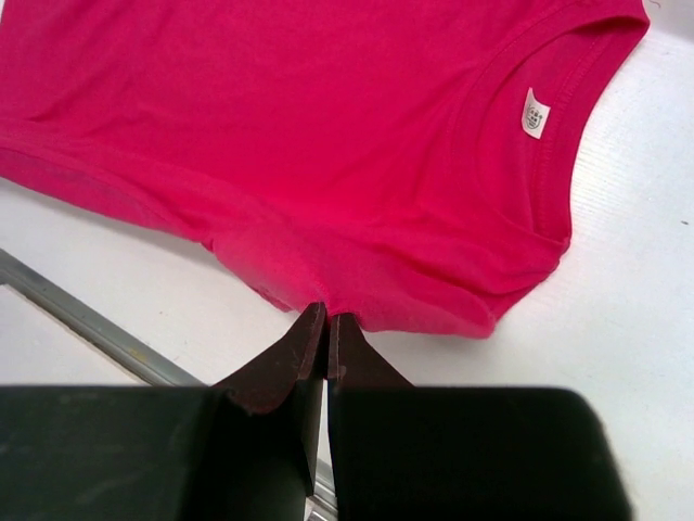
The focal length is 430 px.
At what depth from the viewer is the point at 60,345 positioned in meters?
0.439

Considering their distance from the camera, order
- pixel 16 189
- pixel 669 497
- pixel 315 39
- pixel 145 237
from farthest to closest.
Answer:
pixel 16 189
pixel 145 237
pixel 315 39
pixel 669 497

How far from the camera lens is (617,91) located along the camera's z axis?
1.010 feet

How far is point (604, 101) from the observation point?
310 mm

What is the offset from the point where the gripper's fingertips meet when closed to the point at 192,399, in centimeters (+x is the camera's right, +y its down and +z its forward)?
(-0.6, -0.6, -11.5)

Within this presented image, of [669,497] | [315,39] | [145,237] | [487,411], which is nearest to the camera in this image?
[487,411]

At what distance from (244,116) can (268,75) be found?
43mm

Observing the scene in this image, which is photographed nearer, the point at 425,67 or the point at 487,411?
the point at 487,411

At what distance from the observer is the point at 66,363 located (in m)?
0.437

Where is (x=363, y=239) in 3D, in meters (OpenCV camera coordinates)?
(0.013, -0.022, 0.338)

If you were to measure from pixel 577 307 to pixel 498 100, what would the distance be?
16.9 cm

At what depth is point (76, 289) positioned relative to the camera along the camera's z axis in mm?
440

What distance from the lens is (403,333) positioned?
34.9 centimetres

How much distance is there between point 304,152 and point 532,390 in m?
0.357

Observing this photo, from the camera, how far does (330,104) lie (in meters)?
0.366

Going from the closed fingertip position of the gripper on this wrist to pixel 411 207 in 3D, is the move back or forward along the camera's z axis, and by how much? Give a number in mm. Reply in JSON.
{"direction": "forward", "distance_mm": 194}

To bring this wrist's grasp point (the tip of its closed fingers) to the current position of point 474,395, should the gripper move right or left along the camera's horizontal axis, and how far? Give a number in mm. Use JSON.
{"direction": "right", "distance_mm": 17}

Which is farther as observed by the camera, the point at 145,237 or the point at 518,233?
the point at 145,237

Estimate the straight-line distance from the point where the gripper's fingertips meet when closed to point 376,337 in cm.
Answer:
21.2

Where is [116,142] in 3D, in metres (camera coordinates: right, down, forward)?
(-0.234, -0.126, 0.427)

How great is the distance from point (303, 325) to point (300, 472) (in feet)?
0.183

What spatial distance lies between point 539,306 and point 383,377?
0.275 metres

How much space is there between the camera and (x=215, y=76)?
0.397 m

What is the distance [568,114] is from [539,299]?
0.458ft

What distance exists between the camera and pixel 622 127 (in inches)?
12.10

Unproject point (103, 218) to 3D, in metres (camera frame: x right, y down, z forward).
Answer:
(-0.250, -0.049, 0.431)
